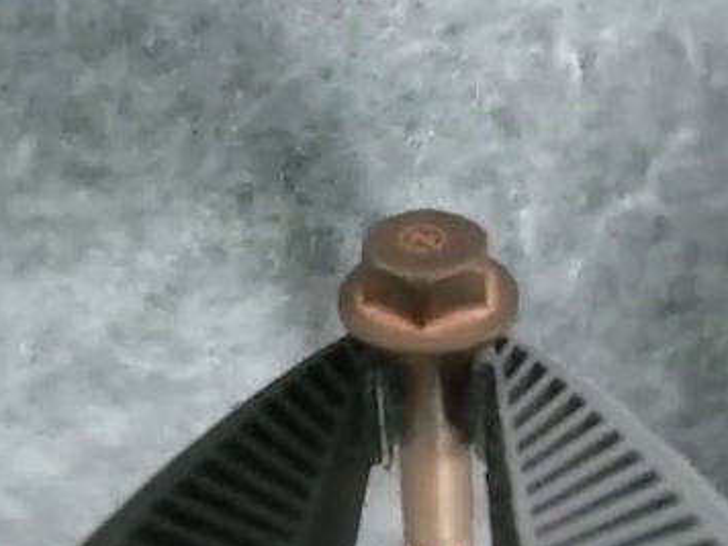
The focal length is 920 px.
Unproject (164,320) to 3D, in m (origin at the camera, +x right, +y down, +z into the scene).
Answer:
(-0.033, 0.008, 0.159)

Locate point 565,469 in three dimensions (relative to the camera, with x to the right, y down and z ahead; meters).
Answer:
(0.021, 0.020, 0.097)

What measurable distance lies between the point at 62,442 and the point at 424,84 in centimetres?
8.8

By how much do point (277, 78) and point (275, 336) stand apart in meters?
0.043

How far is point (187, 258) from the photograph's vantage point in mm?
156

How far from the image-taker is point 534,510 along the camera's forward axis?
0.304 feet

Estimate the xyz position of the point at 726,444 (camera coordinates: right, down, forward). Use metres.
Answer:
(0.064, 0.030, 0.161)

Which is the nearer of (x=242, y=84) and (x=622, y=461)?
(x=622, y=461)

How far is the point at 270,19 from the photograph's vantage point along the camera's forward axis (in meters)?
0.145

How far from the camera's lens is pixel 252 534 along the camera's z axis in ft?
0.312

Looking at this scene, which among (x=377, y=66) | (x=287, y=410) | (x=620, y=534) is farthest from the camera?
(x=377, y=66)

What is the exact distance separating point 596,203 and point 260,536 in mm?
82

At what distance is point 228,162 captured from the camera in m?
0.151

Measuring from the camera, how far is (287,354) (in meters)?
0.160

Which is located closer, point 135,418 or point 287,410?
point 287,410

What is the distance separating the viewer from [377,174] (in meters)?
0.151

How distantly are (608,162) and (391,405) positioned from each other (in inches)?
2.25

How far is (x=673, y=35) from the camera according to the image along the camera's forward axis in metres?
0.142

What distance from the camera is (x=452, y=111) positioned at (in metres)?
0.147

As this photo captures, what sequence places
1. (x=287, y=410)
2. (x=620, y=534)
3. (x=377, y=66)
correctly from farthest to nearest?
(x=377, y=66) > (x=287, y=410) > (x=620, y=534)

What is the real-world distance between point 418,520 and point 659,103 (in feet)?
0.246

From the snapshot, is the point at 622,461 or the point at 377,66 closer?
the point at 622,461

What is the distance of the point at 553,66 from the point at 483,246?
0.045 metres
